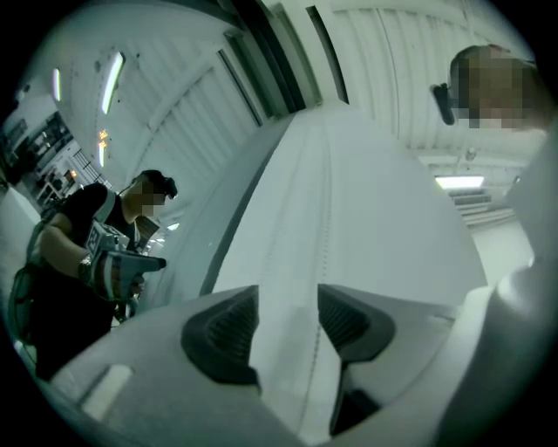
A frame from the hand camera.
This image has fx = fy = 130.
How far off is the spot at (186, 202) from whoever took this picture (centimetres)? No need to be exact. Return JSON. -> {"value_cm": 265}
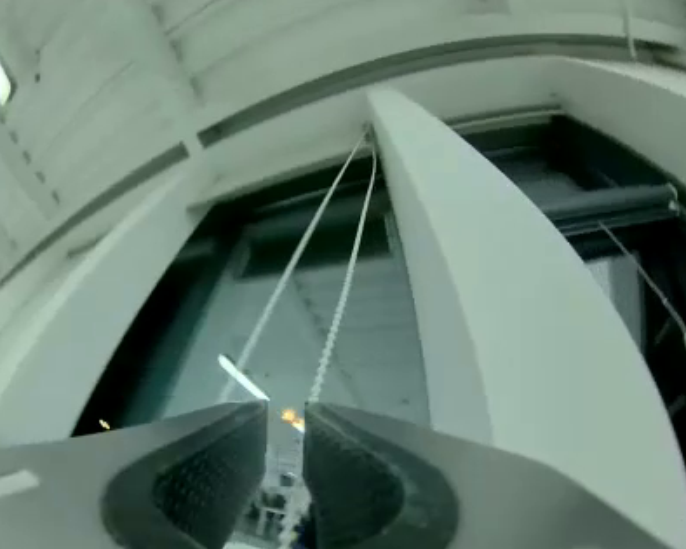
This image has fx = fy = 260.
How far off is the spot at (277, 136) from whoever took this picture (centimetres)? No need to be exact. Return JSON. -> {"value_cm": 105}
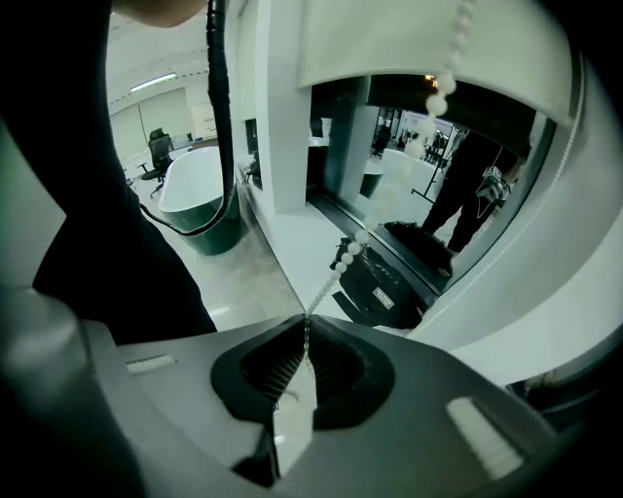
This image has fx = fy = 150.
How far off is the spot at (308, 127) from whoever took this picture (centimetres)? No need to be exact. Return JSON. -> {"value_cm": 55}
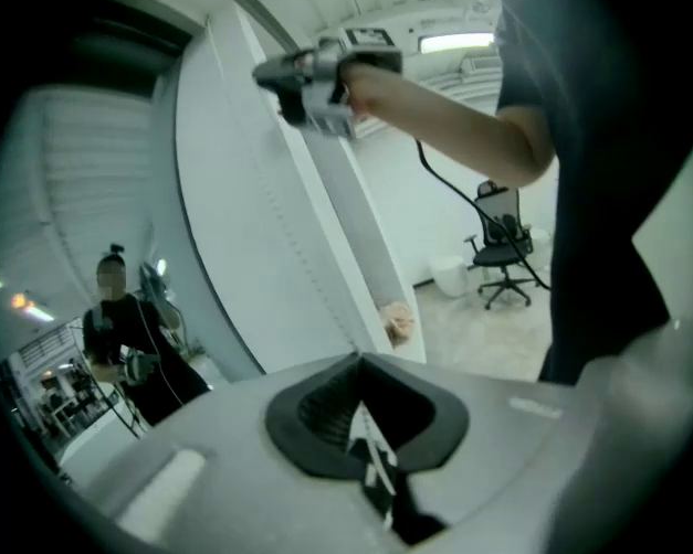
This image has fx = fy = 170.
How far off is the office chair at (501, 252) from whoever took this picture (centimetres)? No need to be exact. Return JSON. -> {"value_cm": 124}
